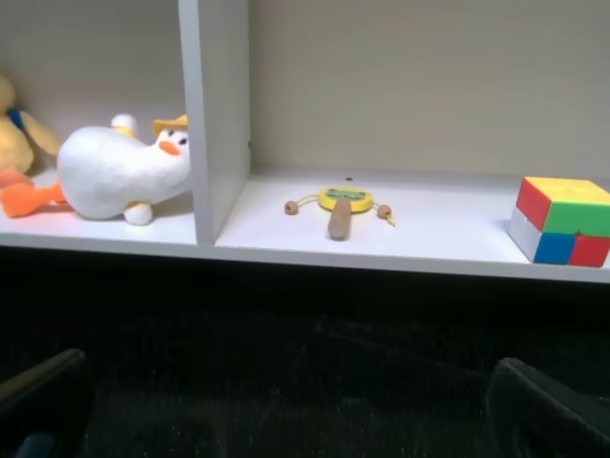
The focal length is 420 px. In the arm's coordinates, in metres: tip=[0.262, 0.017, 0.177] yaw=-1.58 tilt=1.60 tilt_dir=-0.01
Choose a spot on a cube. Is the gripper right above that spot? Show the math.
Cube: at (568, 219)
Going straight down, the gripper lands: below the picture
Error right in the picture ≈ 0.191 m
Error up in the picture ≈ 0.193 m
Picture right, in the arm's axes = (cos(yaw), sin(yaw)) = (cos(-1.58), sin(-1.58)) = (-0.009, -1.000)
Picture up, in the arm's axes = (-sin(yaw), cos(yaw)) = (1.000, -0.009)
Move = error right × picture right + error up × picture up = 0.191 × (-0.009, -1.000) + 0.193 × (1.000, -0.009) = (0.191, -0.193) m
New position = tip + move = (0.262, 0.017) + (0.191, -0.193) = (0.453, -0.176) m
Length of the move = √(0.191² + (-0.193)²) = 0.272 m
Lined up (within 0.02 m)? 0.272 ≥ 0.02, so no
